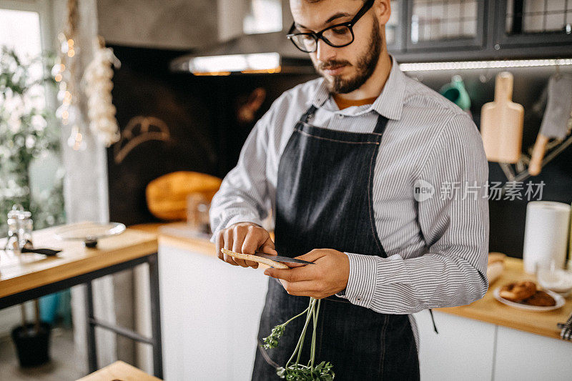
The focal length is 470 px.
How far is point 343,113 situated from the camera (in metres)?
1.17

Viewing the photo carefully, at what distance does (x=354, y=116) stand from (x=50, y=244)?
3.57ft

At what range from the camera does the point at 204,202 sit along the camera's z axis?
7.66 ft

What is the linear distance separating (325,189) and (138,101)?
163cm

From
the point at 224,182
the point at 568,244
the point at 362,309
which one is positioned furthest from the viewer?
the point at 568,244

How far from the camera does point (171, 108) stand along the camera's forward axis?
262 cm

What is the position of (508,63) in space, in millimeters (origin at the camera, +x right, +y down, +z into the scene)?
(888, -507, 1854)

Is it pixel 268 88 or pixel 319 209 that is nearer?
pixel 319 209

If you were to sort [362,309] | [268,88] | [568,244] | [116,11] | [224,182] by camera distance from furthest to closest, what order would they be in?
[268,88] > [116,11] > [568,244] > [224,182] > [362,309]

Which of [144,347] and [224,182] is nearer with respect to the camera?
[224,182]

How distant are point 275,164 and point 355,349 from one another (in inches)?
20.7

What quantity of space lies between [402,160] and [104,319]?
2.00 m

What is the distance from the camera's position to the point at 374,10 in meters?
1.07

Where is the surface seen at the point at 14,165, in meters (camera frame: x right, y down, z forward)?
(-1.55, -0.14, 2.65)

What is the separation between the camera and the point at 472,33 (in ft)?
5.78

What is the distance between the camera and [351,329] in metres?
1.11

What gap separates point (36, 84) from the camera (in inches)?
102

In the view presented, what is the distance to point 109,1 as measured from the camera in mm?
2240

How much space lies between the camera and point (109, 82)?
2.24m

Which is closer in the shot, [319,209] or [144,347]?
[319,209]

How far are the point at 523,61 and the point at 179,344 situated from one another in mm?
1992

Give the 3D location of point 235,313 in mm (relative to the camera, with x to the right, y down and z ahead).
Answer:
(-224, 548, 2072)

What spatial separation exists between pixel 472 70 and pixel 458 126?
3.86ft
